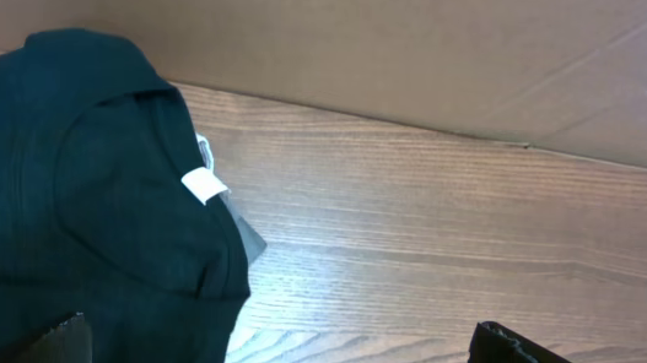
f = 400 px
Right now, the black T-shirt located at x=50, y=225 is 214 millimeters from the gripper tips.
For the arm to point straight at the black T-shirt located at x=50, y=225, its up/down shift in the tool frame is 55 millimeters down.
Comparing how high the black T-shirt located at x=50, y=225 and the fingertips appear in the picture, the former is higher.
